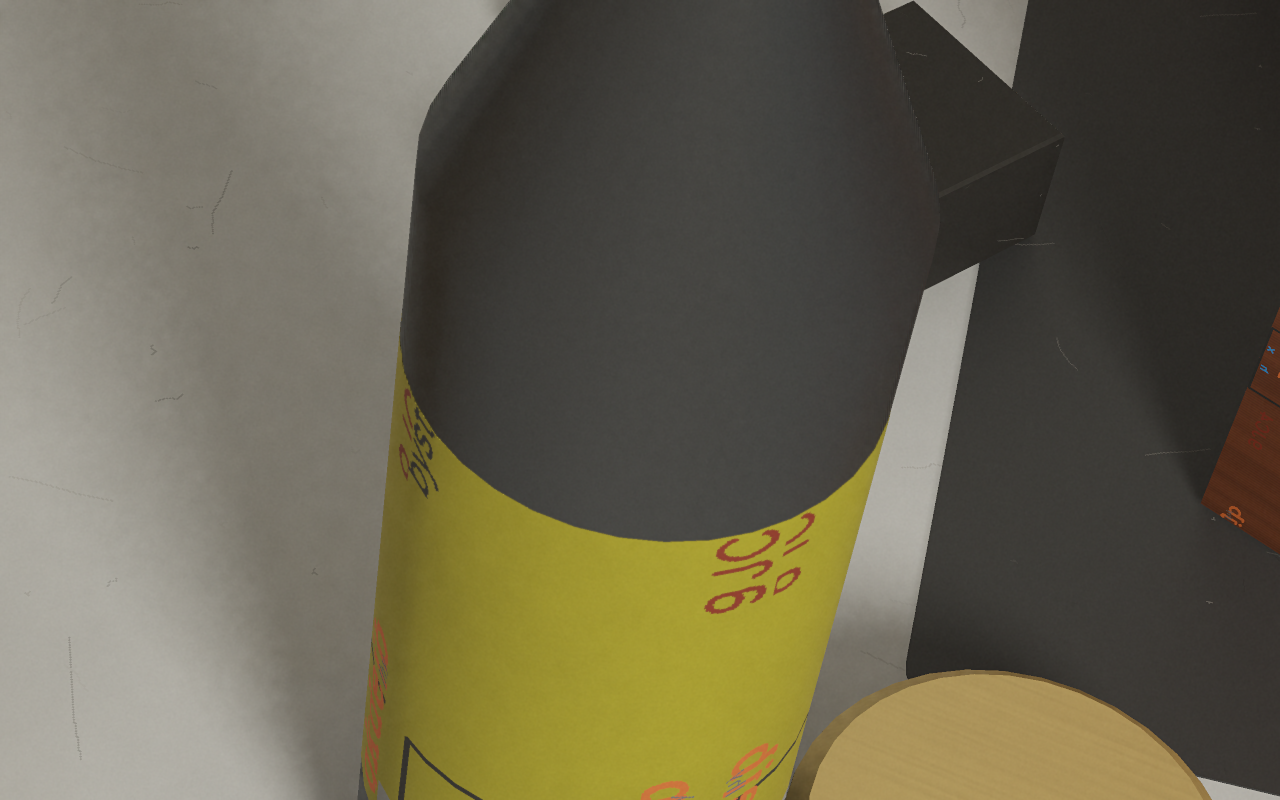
Operator: Say the depth of point (809, 357). Answer in cm. A rough figure will do. Just the number.
Robot: 42
Operator: Say the depth of point (855, 755). Answer in cm. A rough figure will do. Just the number.
Robot: 57
Operator: Say the depth of point (946, 752). Answer in cm. A rough figure will do. Just the number.
Robot: 57
Operator: Say the depth of point (371, 502). Answer in cm. A rough figure will do. Just the number.
Robot: 64
Operator: Say the depth of point (1082, 18). Answer in cm. A rough figure will do. Just the number.
Robot: 76
